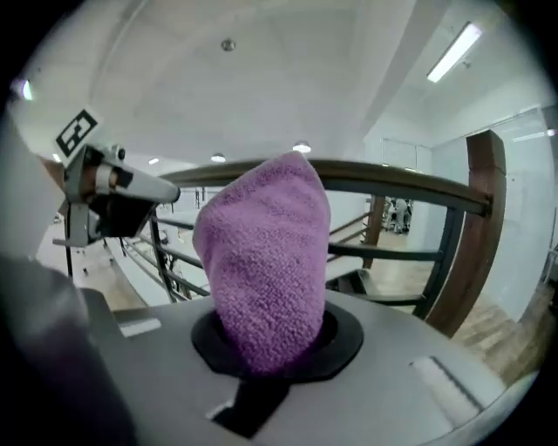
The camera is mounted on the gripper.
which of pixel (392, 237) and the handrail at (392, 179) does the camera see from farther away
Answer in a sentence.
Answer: Between pixel (392, 237) and the handrail at (392, 179), the one lying at greater depth is pixel (392, 237).
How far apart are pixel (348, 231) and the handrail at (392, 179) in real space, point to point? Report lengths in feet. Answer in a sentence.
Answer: The 3D distance between pixel (348, 231) and the handrail at (392, 179) comes to 5.0 feet.
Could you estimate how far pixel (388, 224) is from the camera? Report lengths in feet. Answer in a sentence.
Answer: As far as I can tell, pixel (388, 224) is 12.1 feet from the camera.
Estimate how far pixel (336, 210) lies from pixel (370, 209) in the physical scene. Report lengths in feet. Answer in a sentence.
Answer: In the real scene, pixel (370, 209) and pixel (336, 210) are separated by 1.5 feet, point to point.
